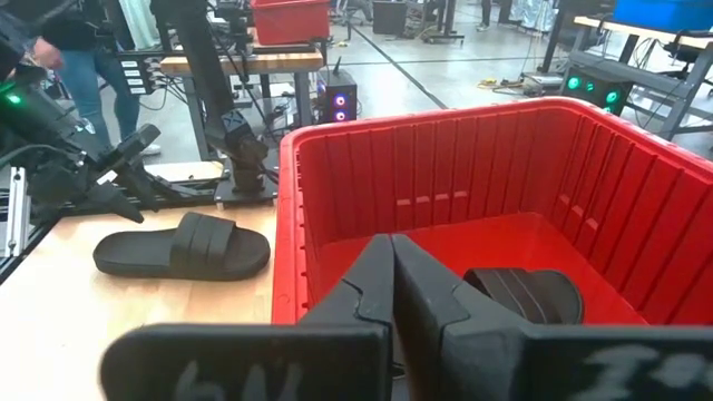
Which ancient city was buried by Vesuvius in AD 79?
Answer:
Pompeii was buried by the eruption of Vesuvius in AD 79.
If I'm looking through this camera, how far away is the table seen at [67, 318]? Spell it out.
Answer:
Forty-eight centimetres
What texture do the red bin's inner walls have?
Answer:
The inner walls have vertical ridges.
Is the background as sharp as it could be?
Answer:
No, the background looks somewhat soft and hazy.
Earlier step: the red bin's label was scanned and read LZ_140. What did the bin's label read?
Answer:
The bin's label read LZ_140.
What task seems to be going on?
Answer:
Moving slide sandals between a bin and a table
how far away is the spot at pixel [490, 279] from the camera in this shot
Spell it out.
Answer:
Forty-two centimetres
